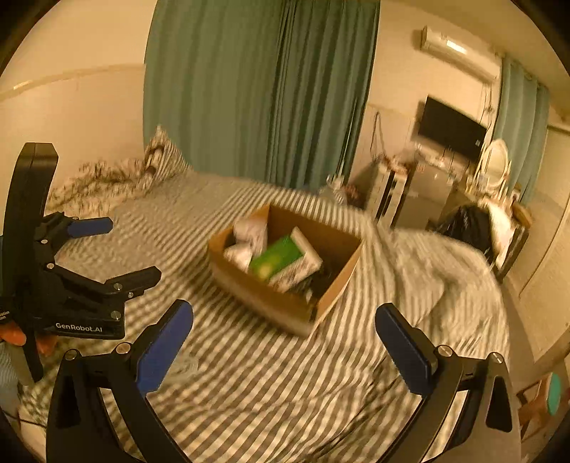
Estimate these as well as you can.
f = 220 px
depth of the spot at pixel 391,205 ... 171 cm
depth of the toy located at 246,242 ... 38 cm
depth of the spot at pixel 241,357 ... 30 cm
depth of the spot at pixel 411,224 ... 174 cm
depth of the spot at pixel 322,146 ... 210 cm
